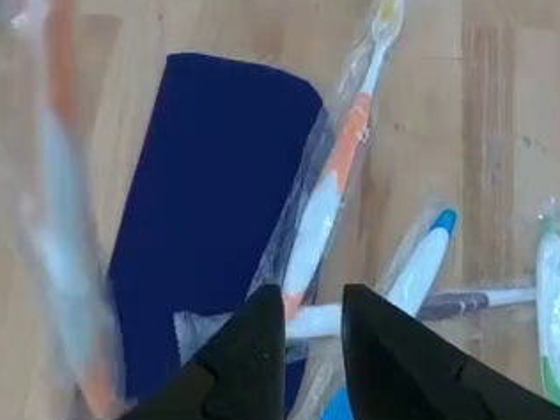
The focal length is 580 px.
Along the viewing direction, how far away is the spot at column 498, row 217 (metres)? roughly 0.267 m
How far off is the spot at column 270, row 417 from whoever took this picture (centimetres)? roughly 7.1 cm
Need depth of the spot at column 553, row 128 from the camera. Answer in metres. roughly 0.281 m
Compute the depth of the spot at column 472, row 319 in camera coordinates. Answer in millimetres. roughly 251 mm
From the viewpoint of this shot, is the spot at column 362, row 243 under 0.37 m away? yes
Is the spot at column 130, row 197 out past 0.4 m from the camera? no
